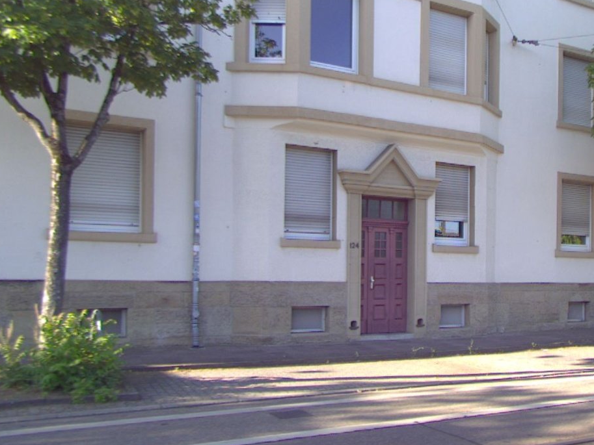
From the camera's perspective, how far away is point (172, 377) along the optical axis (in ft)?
30.0

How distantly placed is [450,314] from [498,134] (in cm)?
435

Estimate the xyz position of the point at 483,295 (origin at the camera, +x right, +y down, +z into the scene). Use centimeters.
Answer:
(425, 159, 1410)

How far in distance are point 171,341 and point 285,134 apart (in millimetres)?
4206

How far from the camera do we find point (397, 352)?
11.4 m

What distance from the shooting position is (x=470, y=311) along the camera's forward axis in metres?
13.9

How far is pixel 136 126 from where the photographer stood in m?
11.7

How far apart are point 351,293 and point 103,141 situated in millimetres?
5244

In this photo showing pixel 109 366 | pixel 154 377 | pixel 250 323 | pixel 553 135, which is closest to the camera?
pixel 109 366

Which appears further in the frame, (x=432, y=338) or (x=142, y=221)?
(x=432, y=338)

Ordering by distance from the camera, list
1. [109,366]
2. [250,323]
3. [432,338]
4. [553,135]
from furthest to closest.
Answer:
[553,135], [432,338], [250,323], [109,366]

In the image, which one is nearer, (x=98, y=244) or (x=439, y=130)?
(x=98, y=244)

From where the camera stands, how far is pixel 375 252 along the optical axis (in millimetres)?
14911

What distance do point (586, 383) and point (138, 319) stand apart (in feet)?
24.2

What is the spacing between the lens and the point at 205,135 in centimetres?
1212

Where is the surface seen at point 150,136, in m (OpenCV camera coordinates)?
(-2.51, -1.42, 11.73)

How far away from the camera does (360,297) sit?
43.3ft

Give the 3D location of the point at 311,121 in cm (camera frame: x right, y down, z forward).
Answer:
(30, -183, 1238)

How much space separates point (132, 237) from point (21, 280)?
71.0 inches

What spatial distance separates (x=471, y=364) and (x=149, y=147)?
6.62 m

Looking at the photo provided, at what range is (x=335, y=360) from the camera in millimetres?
10702

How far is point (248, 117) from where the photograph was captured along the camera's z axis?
40.2 feet

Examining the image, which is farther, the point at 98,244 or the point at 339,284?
the point at 339,284
